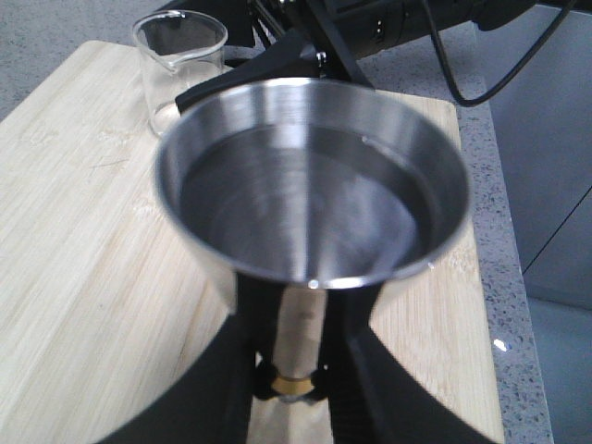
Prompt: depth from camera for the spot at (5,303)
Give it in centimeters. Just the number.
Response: 19.1

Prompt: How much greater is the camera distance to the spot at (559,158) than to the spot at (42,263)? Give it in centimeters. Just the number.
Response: 59.5

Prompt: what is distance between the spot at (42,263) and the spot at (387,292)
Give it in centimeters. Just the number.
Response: 18.3

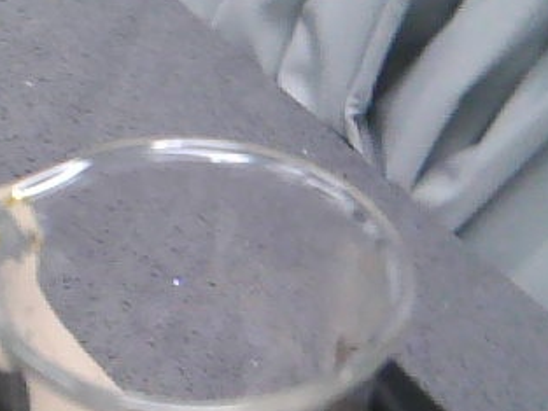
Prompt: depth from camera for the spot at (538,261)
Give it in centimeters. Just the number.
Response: 61.3

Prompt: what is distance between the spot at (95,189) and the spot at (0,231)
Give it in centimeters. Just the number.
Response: 1.3

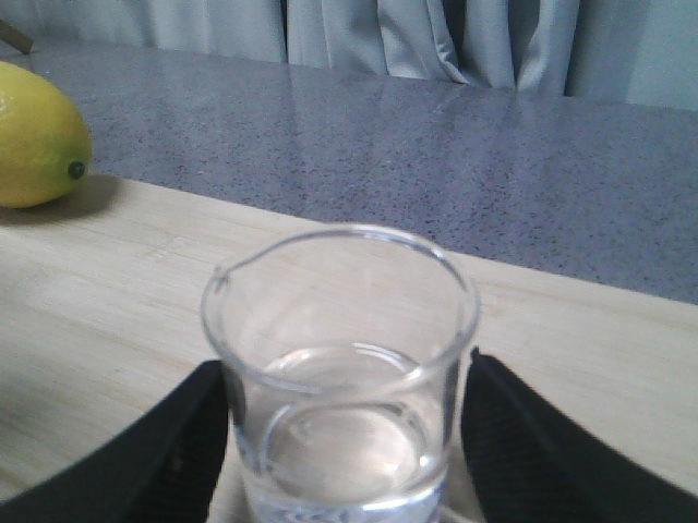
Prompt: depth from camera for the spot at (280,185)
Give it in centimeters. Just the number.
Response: 31.9

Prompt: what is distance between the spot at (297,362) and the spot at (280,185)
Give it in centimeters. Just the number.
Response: 17.0

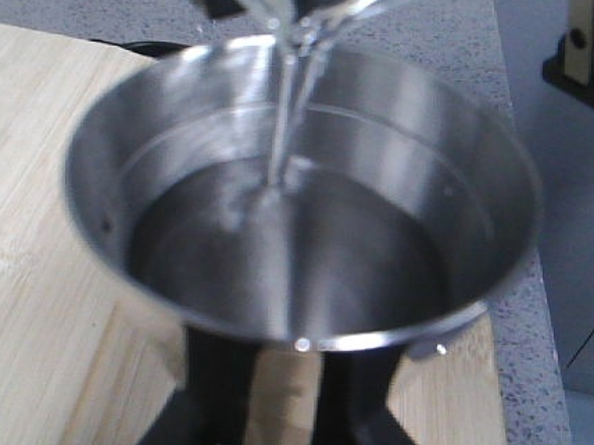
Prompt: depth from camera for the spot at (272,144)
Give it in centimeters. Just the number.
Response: 11.6

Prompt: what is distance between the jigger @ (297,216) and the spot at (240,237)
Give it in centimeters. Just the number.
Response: 1.1

